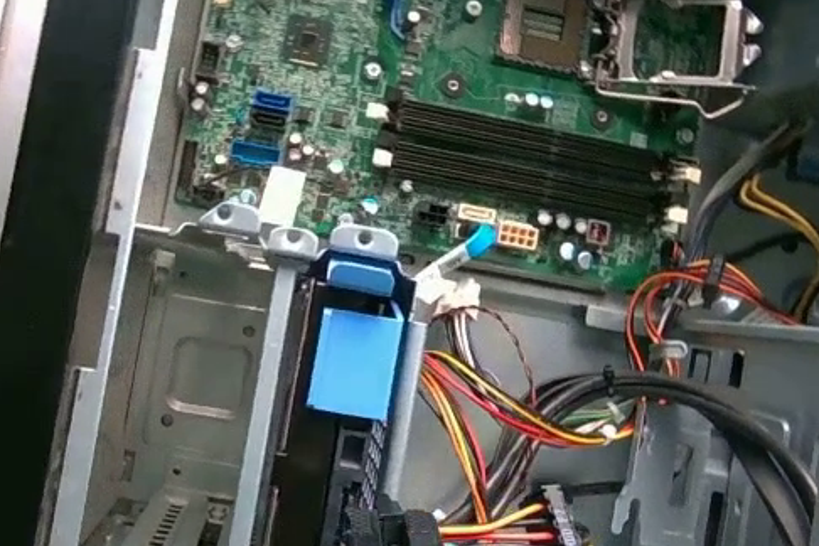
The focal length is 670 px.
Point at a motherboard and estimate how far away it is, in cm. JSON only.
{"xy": [457, 49], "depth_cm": 31.8}
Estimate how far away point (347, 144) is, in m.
0.312
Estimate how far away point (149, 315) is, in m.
0.317
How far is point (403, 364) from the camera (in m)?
0.183
